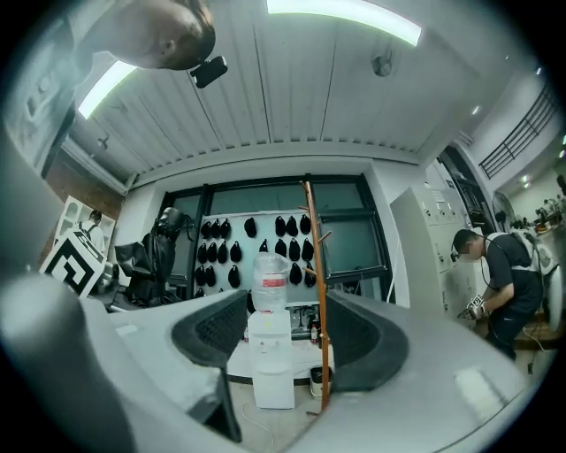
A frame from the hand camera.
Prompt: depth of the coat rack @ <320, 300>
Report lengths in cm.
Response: 60.2 cm.

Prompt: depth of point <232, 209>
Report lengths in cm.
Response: 195.1 cm.

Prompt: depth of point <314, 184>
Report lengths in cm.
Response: 201.0 cm.

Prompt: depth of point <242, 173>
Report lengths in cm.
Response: 188.1 cm.

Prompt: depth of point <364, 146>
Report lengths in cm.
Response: 168.8 cm.

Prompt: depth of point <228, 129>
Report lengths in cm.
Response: 143.3 cm.

